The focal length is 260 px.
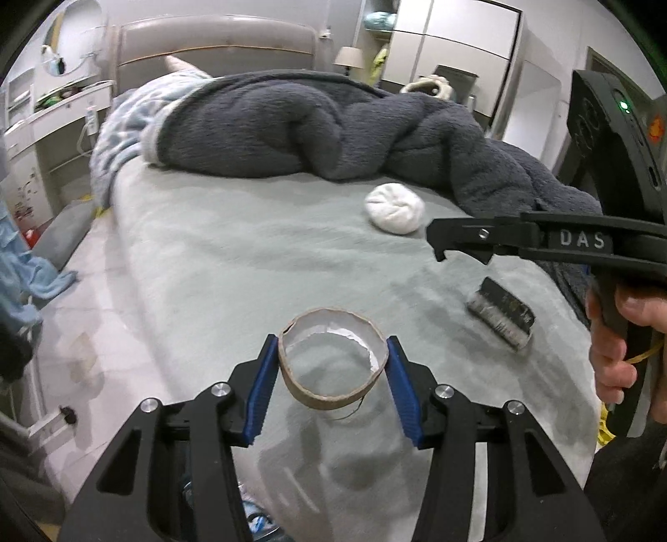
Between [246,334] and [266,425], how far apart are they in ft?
0.22

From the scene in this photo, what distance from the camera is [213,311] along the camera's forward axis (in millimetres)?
187

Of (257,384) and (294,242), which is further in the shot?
(294,242)

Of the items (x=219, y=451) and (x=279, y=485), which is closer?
(x=219, y=451)

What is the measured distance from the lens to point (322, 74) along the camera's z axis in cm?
39.7

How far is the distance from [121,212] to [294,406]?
419 millimetres

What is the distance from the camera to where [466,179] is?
0.36 meters

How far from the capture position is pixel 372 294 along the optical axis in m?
0.21

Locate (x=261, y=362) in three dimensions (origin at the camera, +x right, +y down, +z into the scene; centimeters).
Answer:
(-2.8, 3.4, 9.4)

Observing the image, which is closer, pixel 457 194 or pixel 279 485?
pixel 279 485

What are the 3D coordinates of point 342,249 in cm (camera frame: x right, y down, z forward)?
(1.1, -2.5, 24.8)

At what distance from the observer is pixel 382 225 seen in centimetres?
28.1

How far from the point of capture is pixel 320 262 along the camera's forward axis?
232 mm

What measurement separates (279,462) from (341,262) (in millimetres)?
172

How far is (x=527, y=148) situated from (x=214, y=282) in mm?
2659

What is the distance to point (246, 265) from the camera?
21.9cm

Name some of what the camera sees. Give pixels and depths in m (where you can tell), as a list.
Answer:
- black packet (500,318): 0.193 m
- white crumpled wad (394,208): 0.270 m
- brown cardboard ring (329,401)
- grey bed (234,267): 0.217 m

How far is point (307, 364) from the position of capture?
0.16 metres
